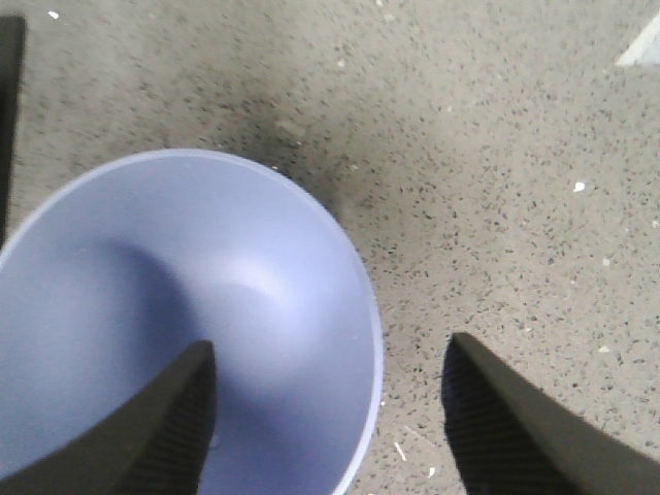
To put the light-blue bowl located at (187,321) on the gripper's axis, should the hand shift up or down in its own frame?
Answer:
Down
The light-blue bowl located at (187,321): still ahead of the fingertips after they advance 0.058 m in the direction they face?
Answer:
Yes
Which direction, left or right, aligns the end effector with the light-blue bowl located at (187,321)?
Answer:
Left
